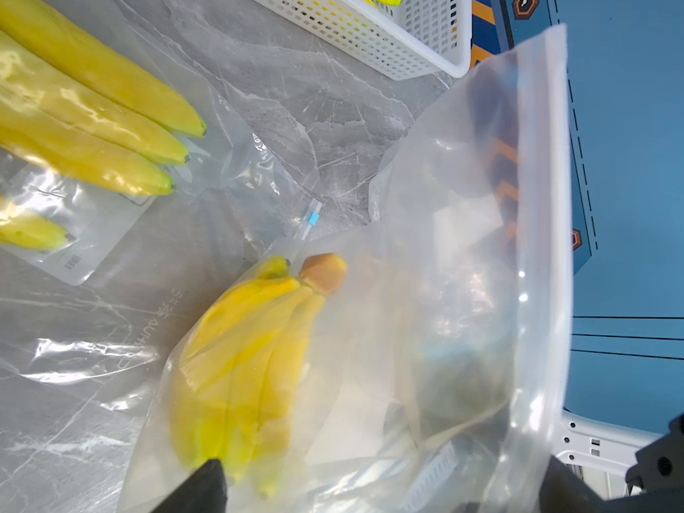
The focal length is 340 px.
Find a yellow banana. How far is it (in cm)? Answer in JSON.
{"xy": [43, 85], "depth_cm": 23.4}
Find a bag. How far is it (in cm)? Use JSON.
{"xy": [162, 249], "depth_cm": 30.1}
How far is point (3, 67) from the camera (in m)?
0.220
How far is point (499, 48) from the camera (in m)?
0.622
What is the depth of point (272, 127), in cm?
37.4
